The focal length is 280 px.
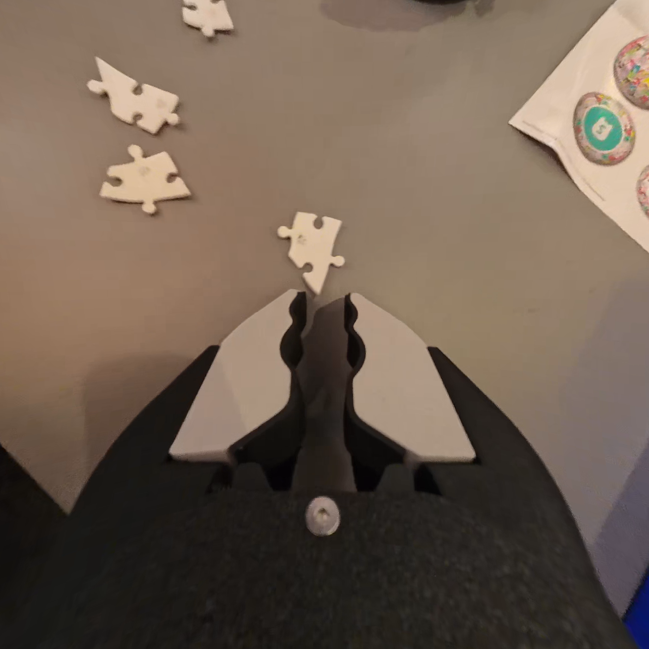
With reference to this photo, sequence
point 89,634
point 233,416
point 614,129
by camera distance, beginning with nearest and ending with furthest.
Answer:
point 89,634 < point 233,416 < point 614,129

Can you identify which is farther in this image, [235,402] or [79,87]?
[79,87]

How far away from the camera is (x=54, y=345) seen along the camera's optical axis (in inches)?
5.21

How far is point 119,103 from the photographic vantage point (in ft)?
0.463

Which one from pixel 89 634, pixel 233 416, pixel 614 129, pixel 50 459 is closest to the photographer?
pixel 89 634

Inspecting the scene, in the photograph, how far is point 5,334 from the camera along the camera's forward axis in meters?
0.131

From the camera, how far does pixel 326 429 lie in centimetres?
14.2

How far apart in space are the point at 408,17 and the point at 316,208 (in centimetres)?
13.1

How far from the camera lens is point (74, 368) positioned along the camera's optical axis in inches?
5.22

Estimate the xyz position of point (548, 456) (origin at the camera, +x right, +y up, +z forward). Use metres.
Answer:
(0.118, -0.070, 0.151)

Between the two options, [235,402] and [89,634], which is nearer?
[89,634]

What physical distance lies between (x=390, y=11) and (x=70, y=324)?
0.798 ft

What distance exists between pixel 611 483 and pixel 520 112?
0.702 feet

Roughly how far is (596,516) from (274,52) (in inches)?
11.94

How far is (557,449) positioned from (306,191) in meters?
0.191

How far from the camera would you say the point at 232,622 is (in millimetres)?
39

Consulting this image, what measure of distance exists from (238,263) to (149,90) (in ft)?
0.326

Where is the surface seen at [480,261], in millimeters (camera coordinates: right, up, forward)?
(87, 35, 156)

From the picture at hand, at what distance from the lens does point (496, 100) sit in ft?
0.540

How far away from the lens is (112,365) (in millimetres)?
134

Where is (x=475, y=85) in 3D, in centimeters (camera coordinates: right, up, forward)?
(8.9, 14.1, 16.4)

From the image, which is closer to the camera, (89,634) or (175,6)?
(89,634)

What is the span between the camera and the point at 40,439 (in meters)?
0.129
